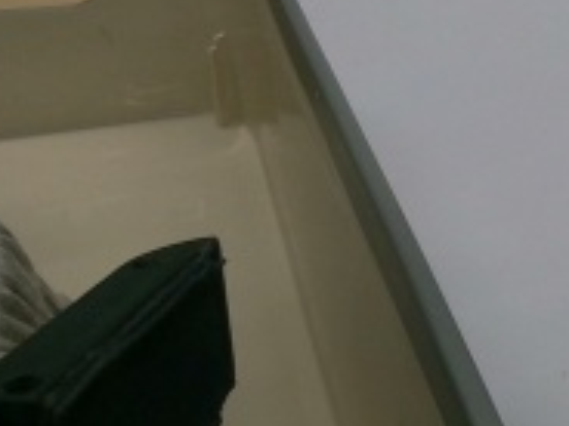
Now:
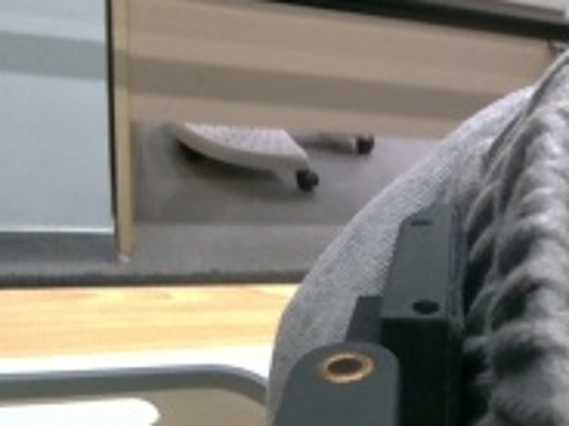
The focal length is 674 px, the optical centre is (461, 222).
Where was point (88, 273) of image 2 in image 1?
hidden
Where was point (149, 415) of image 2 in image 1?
out of view
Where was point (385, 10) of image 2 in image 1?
out of view
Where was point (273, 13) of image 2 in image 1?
out of view
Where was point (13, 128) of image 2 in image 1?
out of view
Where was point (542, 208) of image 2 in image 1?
moved
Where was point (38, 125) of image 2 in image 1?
out of view
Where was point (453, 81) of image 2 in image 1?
out of view
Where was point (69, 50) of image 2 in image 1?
out of view
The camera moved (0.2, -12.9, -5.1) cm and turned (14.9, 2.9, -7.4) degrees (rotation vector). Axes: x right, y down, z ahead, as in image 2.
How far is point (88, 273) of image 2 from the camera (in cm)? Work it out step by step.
Same point in image 1: hidden, so can't triangulate
Estimated depth ≈ 139.8 cm
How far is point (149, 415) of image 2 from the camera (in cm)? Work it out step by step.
Same point in image 1: out of view, so can't triangulate
Estimated depth ≈ 31.0 cm
